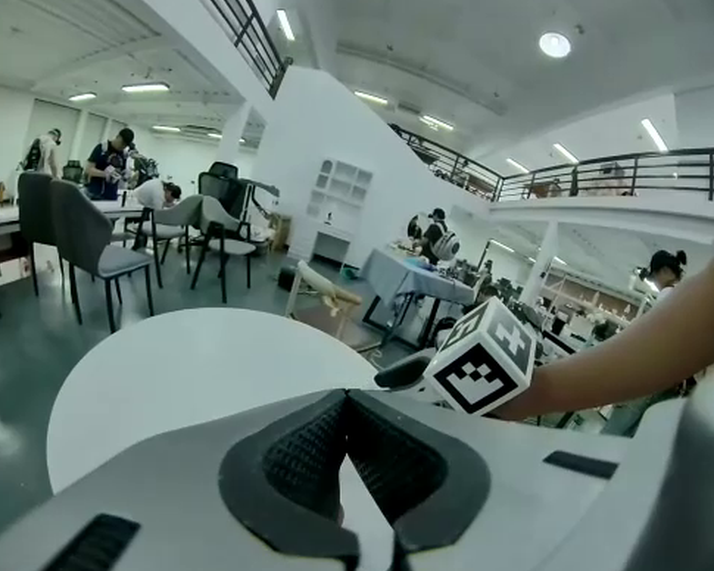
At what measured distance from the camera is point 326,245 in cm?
444.8

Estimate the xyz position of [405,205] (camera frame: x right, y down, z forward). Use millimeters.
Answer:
(989, -1618, 4336)

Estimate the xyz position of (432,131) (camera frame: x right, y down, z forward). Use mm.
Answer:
(3086, -6177, 7778)

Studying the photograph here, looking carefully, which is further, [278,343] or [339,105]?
[339,105]

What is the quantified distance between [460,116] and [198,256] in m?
9.237

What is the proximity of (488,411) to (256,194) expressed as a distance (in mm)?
3659

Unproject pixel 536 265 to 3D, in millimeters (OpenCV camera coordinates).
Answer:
(3638, -391, 3886)

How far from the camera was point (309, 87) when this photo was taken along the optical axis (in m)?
3.606

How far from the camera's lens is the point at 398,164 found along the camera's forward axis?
4102 mm

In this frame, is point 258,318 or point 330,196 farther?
point 330,196

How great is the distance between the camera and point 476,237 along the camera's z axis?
708.8cm

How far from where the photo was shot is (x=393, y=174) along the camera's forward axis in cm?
413.9

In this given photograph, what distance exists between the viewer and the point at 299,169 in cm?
399.0

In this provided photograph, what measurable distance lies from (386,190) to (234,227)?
311.9 centimetres

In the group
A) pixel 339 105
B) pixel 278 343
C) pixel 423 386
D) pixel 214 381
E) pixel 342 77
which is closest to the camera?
pixel 423 386

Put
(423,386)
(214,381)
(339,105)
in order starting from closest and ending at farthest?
(423,386) → (214,381) → (339,105)

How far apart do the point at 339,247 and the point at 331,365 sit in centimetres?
412.7

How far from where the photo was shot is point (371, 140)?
392.8cm

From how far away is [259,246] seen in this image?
3214mm

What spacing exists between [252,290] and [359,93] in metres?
9.025

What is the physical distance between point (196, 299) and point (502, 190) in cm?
794.1

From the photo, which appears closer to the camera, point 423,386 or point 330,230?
point 423,386

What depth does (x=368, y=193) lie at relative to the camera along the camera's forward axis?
415.0 centimetres
